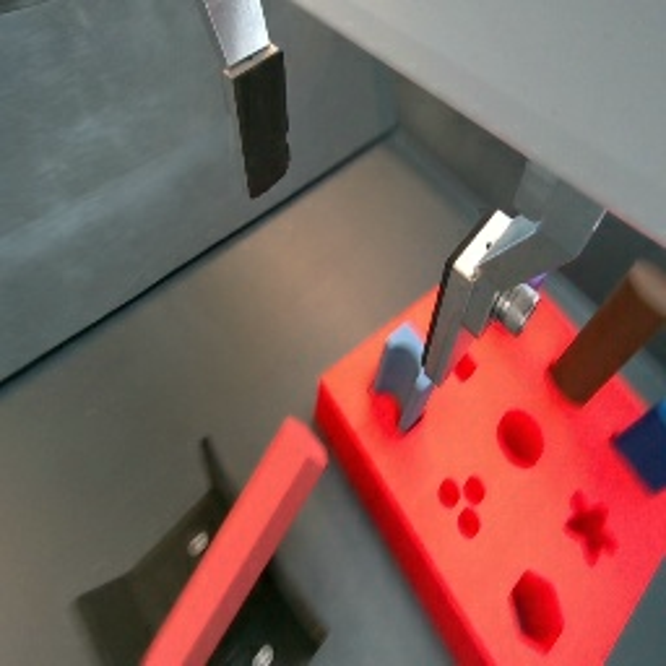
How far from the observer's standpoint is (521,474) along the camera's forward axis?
0.31m

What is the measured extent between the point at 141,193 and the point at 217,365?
14.8cm

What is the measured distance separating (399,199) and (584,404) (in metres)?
0.27

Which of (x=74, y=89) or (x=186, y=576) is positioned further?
(x=74, y=89)

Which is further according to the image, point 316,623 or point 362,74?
point 362,74

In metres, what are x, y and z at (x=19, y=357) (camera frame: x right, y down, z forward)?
(-0.262, 0.016, 0.344)

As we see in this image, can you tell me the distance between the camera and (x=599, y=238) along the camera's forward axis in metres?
0.45

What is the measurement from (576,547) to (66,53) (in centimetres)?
51.5

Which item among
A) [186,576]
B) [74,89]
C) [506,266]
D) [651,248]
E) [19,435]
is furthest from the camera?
[651,248]

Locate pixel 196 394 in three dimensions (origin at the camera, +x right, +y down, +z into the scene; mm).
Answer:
(-115, 41, 362)

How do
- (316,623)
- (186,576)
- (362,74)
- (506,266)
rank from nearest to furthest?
(506,266) → (316,623) → (186,576) → (362,74)

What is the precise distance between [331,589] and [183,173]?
0.33 m

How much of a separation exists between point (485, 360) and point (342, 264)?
0.568 feet

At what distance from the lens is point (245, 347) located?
0.39 meters

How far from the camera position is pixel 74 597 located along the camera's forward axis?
283 mm

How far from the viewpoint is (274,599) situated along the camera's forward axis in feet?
0.95

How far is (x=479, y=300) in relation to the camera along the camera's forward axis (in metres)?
0.10

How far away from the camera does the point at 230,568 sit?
231 millimetres

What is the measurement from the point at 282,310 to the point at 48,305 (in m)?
0.21

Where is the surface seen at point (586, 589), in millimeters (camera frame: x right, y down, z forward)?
(181, 133, 278)

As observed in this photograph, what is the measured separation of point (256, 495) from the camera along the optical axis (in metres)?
0.23

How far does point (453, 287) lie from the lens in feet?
0.36

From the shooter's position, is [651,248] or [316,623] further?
[651,248]
